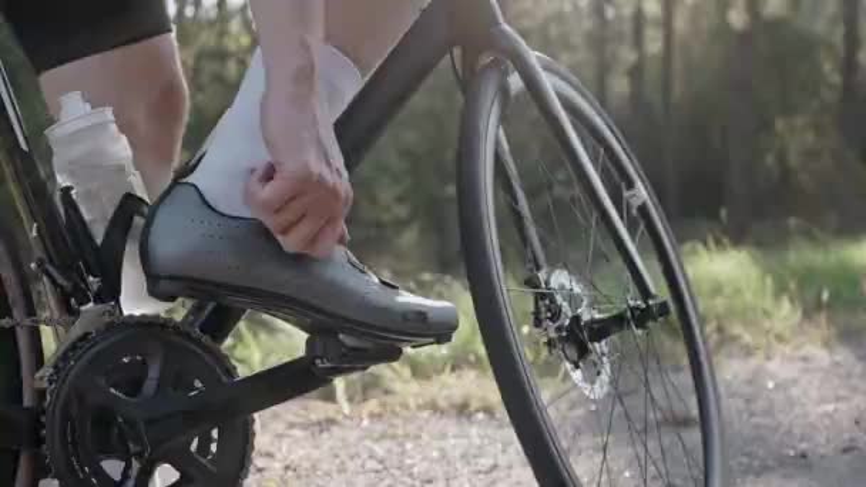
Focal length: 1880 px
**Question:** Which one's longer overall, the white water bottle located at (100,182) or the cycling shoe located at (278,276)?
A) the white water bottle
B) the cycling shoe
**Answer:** B

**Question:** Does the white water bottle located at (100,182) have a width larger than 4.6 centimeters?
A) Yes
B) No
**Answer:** A

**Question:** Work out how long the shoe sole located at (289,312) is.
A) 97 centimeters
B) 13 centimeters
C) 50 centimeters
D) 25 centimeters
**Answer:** D

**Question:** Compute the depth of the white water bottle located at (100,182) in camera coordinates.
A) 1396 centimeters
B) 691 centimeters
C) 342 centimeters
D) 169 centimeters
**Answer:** D

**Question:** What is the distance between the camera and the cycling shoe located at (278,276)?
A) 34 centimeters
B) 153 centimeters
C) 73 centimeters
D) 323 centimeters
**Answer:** B

